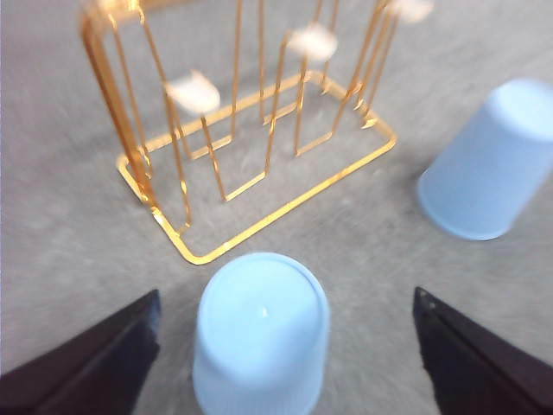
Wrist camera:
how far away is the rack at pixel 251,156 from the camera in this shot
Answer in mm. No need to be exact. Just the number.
362
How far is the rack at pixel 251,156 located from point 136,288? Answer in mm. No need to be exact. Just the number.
151
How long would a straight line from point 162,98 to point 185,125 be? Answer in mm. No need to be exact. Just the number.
47
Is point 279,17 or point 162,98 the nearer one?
point 162,98
